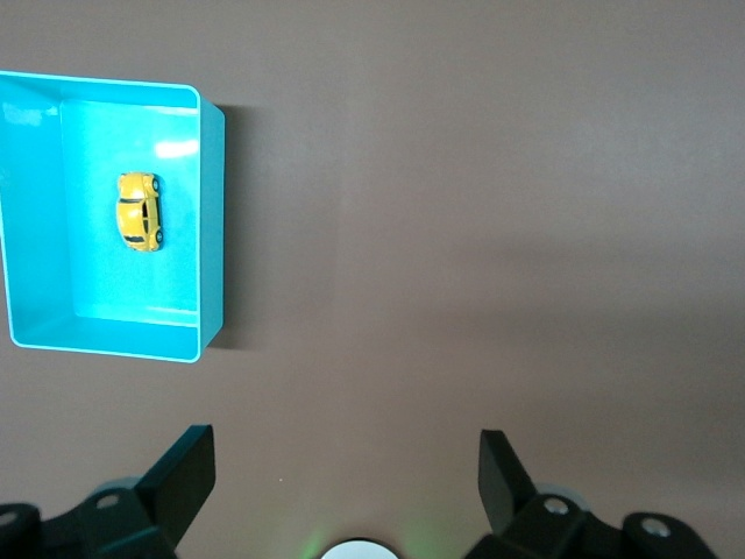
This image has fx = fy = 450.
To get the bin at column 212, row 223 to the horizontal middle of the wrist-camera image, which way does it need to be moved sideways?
right
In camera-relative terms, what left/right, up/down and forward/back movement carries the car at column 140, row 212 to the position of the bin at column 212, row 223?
right 4 in, down 1 in, back 0 in
